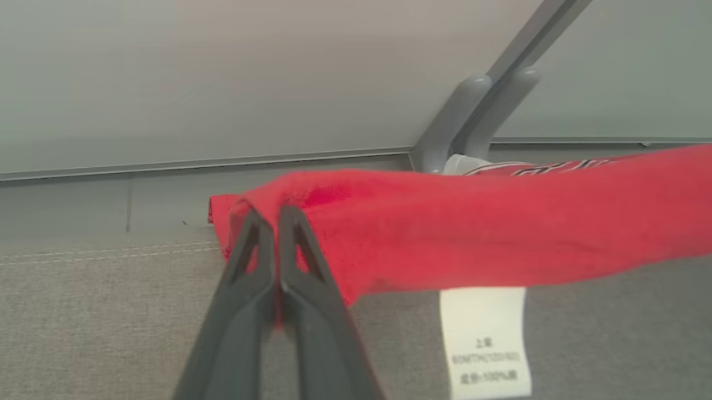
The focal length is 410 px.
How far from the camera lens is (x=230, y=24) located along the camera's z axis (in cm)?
36.2

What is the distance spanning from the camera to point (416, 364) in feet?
0.746

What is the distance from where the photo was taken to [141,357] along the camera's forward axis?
191 millimetres

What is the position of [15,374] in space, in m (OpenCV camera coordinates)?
(-0.159, 0.083, 0.170)

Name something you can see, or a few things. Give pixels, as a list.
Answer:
- white label (486,342)

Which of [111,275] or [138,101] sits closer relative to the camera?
[111,275]

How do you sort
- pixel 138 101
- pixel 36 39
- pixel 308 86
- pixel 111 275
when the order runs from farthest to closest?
1. pixel 308 86
2. pixel 138 101
3. pixel 36 39
4. pixel 111 275

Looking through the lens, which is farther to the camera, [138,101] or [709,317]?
[138,101]

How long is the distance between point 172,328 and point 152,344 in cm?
1.2

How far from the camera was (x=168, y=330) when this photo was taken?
20.1 cm

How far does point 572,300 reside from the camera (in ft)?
0.923

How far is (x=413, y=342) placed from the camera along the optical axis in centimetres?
23.4

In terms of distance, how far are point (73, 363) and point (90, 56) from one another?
284mm

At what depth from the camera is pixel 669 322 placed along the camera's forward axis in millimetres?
295

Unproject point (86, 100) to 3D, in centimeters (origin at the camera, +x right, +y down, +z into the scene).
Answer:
(-27.4, -10.3, 38.3)

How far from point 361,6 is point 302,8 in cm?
5.8

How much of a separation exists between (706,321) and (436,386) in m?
0.206

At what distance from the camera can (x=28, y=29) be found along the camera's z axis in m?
0.293
